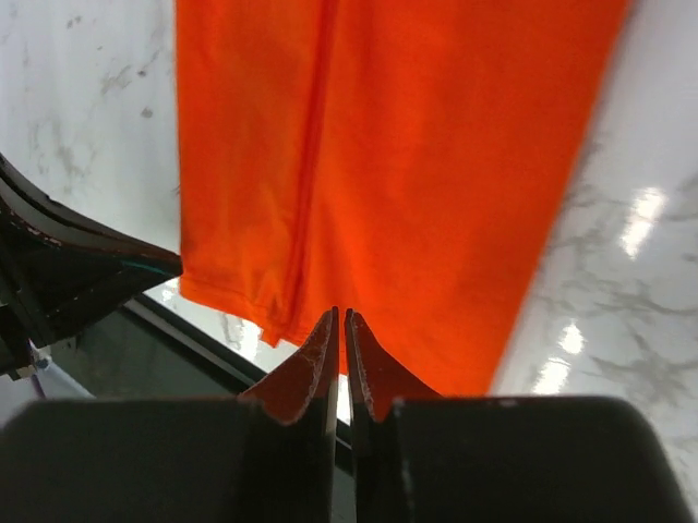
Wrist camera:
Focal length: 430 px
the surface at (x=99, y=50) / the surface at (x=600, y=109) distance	30.8cm
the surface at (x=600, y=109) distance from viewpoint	16.0cm
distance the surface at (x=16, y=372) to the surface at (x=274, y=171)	16.2cm
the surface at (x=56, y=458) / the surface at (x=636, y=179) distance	19.0cm
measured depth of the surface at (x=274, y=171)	23.3cm
